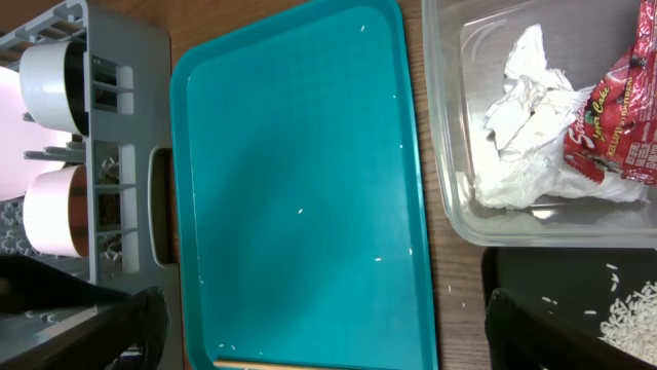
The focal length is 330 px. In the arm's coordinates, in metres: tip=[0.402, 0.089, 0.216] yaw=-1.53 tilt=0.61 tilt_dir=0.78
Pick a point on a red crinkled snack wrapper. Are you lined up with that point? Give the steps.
Red crinkled snack wrapper: pixel (610, 142)
Where the gripper would land, going straight down: (433, 224)
Gap right in the image ≈ 0.110 m
Gap up in the image ≈ 0.061 m
Image right, in the arm's axes = (cos(yaw), sin(yaw)) = (cos(-1.53), sin(-1.53)) = (0.041, -0.999)
Image up, in the arm's axes = (-sin(yaw), cos(yaw)) = (0.999, 0.041)
Move = gap right × image right + gap up × image up = 0.110 × (0.041, -0.999) + 0.061 × (0.999, 0.041) = (0.065, -0.107) m
New position = tip + move = (0.402, 0.089) + (0.065, -0.107) = (0.467, -0.018) m
Length of the move = √(0.065² + (-0.107)²) = 0.125 m
Lined up (within 0.02 m)? 0.125 ≥ 0.02, so no
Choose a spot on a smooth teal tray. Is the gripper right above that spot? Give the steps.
Smooth teal tray: pixel (304, 246)
Where the gripper would land, going straight down: (433, 224)
Gap right in the image ≈ -0.130 m
Gap up in the image ≈ -0.030 m
Image right, in the arm's axes = (cos(yaw), sin(yaw)) = (cos(-1.53), sin(-1.53)) = (0.041, -0.999)
Image up, in the arm's axes = (-sin(yaw), cos(yaw)) = (0.999, 0.041)
Move = gap right × image right + gap up × image up = -0.130 × (0.041, -0.999) + (-0.030) × (0.999, 0.041) = (-0.035, 0.129) m
New position = tip + move = (0.402, 0.089) + (-0.035, 0.129) = (0.367, 0.218) m
Length of the move = √((-0.035)² + 0.129²) = 0.134 m
Lined up (within 0.02 m)? 0.134 ≥ 0.02, so no
